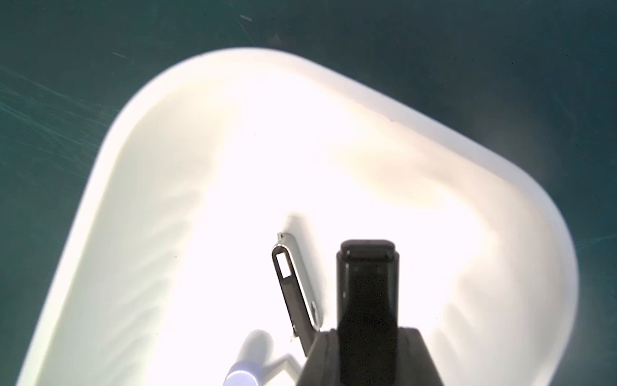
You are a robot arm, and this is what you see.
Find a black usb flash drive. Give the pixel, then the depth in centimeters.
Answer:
x=367, y=296, 8cm
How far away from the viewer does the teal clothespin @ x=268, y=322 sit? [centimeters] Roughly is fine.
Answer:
teal clothespin not found
